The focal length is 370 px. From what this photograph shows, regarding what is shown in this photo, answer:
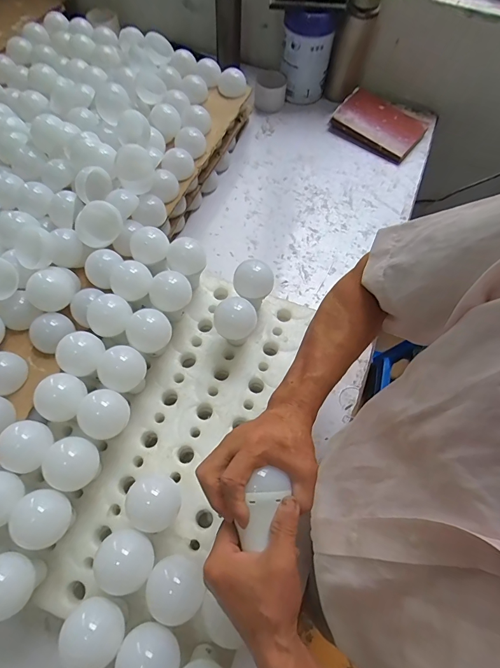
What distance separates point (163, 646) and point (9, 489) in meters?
0.258

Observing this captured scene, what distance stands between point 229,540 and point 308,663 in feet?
0.338

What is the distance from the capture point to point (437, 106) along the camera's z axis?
1242mm

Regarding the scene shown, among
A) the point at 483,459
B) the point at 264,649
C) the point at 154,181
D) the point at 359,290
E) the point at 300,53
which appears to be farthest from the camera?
the point at 300,53

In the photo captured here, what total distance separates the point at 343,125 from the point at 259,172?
246 millimetres

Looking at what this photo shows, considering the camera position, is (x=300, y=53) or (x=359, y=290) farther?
(x=300, y=53)

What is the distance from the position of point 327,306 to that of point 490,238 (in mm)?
177

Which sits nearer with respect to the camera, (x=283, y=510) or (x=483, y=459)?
(x=483, y=459)

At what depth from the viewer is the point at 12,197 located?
64.0 centimetres

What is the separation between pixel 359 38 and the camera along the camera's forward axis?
87.3cm

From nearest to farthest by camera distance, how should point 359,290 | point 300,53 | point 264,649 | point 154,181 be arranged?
point 264,649, point 359,290, point 154,181, point 300,53

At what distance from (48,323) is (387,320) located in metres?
0.496

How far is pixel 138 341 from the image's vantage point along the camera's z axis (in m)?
0.534

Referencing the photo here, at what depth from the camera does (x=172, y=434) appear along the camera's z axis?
1.812 ft

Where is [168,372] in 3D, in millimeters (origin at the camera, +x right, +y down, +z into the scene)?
(-134, 64, 597)

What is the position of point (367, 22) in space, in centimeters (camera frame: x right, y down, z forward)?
(25.9, -68.8, 84.0)

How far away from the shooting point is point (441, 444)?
0.278 metres

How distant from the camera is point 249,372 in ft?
1.981

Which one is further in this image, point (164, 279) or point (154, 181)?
point (154, 181)

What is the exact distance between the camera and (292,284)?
0.766 m

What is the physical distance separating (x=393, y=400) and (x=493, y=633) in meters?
0.183

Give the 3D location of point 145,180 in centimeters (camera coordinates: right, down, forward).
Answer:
(-19.2, -28.0, 67.3)

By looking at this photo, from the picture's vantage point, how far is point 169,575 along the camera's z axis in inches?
15.90
